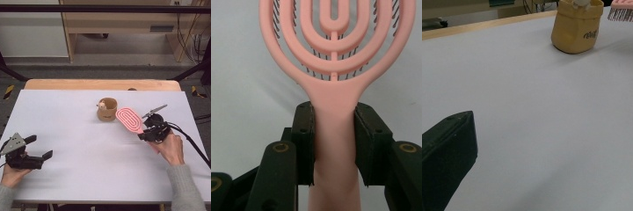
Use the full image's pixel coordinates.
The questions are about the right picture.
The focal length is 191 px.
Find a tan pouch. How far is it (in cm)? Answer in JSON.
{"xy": [577, 25], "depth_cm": 29.9}
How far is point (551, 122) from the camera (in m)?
0.205
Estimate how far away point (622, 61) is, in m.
0.330
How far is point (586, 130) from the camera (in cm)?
20.1
